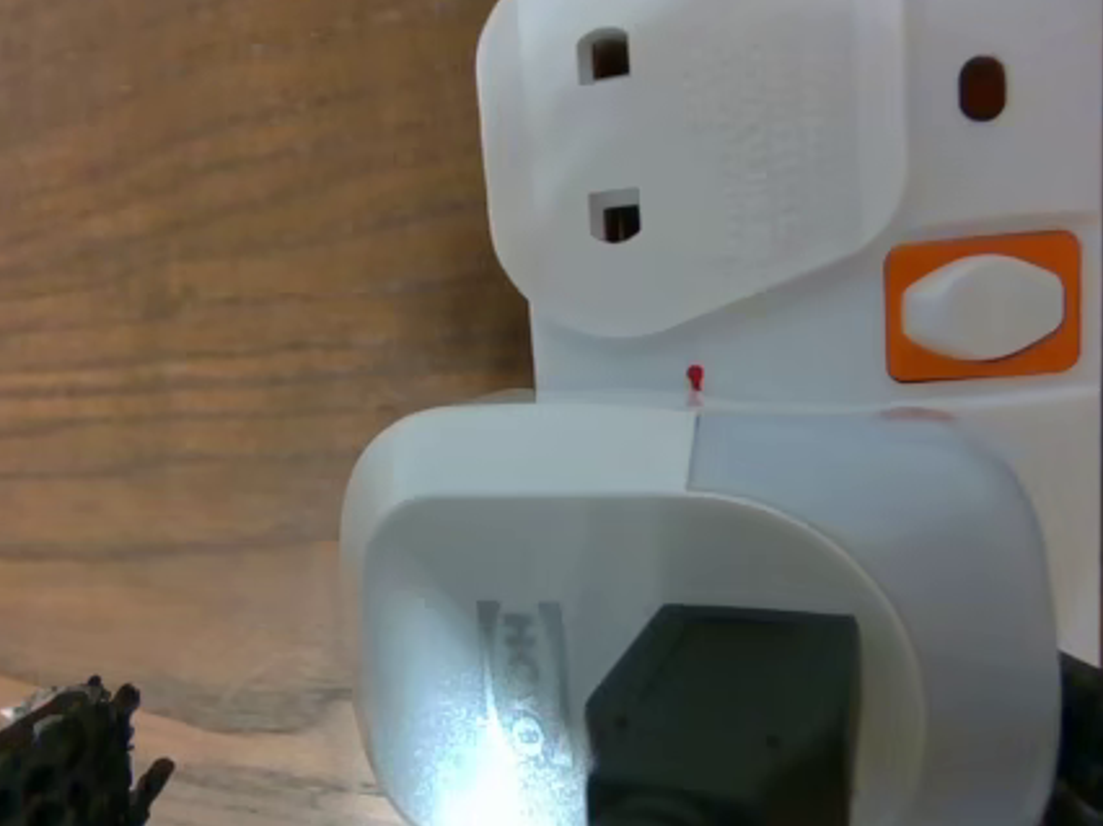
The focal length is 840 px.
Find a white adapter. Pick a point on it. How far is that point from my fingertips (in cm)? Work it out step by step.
Where the fingertips would meet: at (508, 732), depth: about 9.5 cm
White adapter: at (791, 133), depth: about 9.1 cm
Ahead = object depth - fingertip depth = 9.1 - 9.5 = -0.4 cm
Right of the fingertips: about 3.1 cm
Down from the fingertips: about -6.7 cm
Straight-line distance = sqrt(ahead^2 + right^2 + down^2) = sqrt((-0.4)^2 + 3.1^2 + (-6.7)^2) = 7.4 cm
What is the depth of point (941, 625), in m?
0.067
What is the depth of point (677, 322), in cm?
10.0
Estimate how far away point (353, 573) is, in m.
0.090
